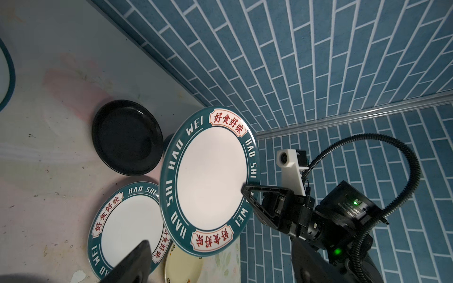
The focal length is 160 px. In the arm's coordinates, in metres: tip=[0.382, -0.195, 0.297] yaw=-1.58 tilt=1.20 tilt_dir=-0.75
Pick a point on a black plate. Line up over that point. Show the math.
Black plate: pixel (128, 139)
Spot straight below the gripper: (46, 225)
Error right in the picture ≈ 0.087 m
Error up in the picture ≈ 0.149 m
Picture right, in the arm's axes = (cos(yaw), sin(yaw)) = (cos(-1.58), sin(-1.58)) = (-0.009, -1.000)
Picture up, in the arm's axes = (-sin(yaw), cos(yaw)) = (1.000, -0.009)
Move = error right × picture right + error up × picture up = 0.087 × (-0.009, -1.000) + 0.149 × (1.000, -0.009) = (0.148, -0.088) m
Target = tip + move = (0.382, -0.195) + (0.148, -0.088) = (0.530, -0.283) m
Distance to move = √(0.148² + (-0.088)²) = 0.172 m
Lined up already (within 0.02 m)? 0.172 ≥ 0.02, so no
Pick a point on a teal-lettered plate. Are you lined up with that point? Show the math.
Teal-lettered plate: pixel (211, 160)
Spot straight below the gripper: (46, 225)
Error right in the picture ≈ 0.077 m
Error up in the picture ≈ 0.074 m
Picture right, in the arm's axes = (cos(yaw), sin(yaw)) = (cos(-1.58), sin(-1.58)) = (-0.009, -1.000)
Picture up, in the arm's axes = (-sin(yaw), cos(yaw)) = (1.000, -0.009)
Move = error right × picture right + error up × picture up = 0.077 × (-0.009, -1.000) + 0.074 × (1.000, -0.009) = (0.073, -0.078) m
Target = tip + move = (0.382, -0.195) + (0.073, -0.078) = (0.455, -0.273) m
Distance to move = √(0.073² + (-0.078)²) = 0.107 m
Lined up (within 0.02 m)? 0.107 ≥ 0.02, so no
